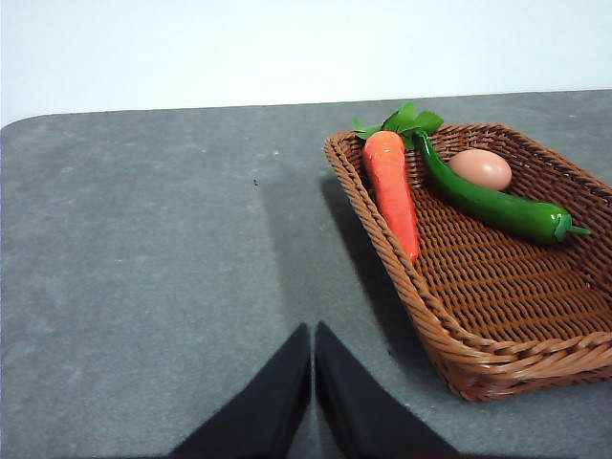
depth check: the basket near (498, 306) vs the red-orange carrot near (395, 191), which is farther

red-orange carrot

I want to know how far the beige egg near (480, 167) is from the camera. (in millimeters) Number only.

406

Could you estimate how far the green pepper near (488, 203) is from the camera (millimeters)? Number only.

368

